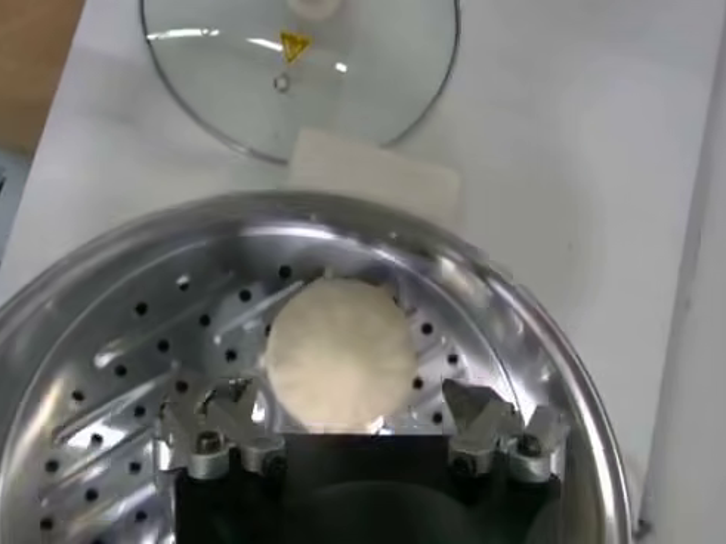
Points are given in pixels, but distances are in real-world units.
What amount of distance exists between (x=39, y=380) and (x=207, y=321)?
0.085 m

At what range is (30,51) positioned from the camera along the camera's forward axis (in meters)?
1.083

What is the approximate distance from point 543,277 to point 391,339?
0.926 ft

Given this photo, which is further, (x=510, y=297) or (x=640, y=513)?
(x=640, y=513)

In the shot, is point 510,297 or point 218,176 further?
point 218,176

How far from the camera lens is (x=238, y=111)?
418 millimetres

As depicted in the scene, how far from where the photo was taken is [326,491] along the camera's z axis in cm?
13.8

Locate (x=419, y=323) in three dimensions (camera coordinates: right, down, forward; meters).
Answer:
(0.031, 0.029, 0.279)

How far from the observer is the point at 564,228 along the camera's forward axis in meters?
0.474

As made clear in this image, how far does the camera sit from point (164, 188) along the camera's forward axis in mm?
401

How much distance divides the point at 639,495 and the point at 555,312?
18.7cm

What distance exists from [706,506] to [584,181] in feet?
1.061

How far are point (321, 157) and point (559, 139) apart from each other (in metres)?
0.350

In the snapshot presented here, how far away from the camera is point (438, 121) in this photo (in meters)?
0.459

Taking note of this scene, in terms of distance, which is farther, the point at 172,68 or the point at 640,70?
the point at 640,70

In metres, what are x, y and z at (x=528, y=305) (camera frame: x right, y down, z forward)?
(0.071, 0.014, 0.214)

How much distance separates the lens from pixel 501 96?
475mm

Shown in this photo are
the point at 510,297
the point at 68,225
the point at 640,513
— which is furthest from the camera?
the point at 640,513

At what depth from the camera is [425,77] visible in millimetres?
458

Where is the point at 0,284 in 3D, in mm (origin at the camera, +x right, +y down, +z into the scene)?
(-292, 10, 368)

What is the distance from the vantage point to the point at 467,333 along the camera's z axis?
274 millimetres

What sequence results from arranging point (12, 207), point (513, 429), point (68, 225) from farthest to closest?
point (12, 207) > point (68, 225) > point (513, 429)

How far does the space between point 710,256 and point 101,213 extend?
572 mm
